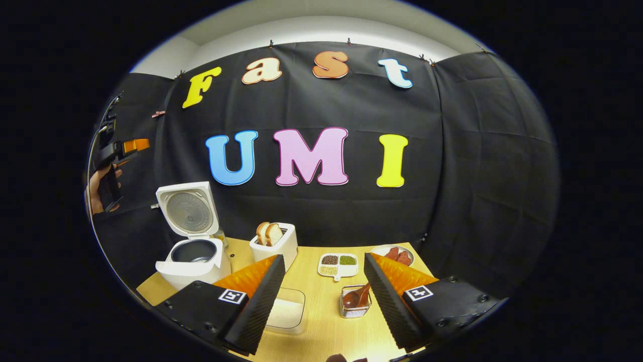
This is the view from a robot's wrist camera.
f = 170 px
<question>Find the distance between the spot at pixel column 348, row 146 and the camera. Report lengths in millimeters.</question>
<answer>759 mm</answer>
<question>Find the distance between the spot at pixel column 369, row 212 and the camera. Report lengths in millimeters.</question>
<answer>817 mm</answer>
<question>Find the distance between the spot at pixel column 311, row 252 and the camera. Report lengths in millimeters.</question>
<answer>690 mm</answer>
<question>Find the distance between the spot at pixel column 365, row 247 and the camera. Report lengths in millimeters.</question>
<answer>703 mm</answer>
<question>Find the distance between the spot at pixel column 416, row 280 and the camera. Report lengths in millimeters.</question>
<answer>77 mm</answer>
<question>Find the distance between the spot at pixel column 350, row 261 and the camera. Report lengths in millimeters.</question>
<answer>595 mm</answer>
